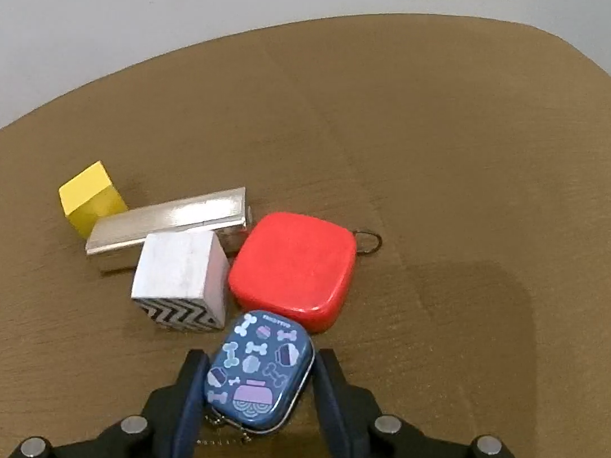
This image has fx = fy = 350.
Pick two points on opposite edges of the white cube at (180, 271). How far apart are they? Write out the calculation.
Actual span: about 4.1 cm
Edge pixels: (176, 328), (183, 231)
Span in pixels = sqrt((183 - 176)^2 + (328 - 231)^2) = 97 px
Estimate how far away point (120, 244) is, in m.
0.159
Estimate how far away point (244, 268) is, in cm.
14.0
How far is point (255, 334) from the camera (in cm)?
11.5
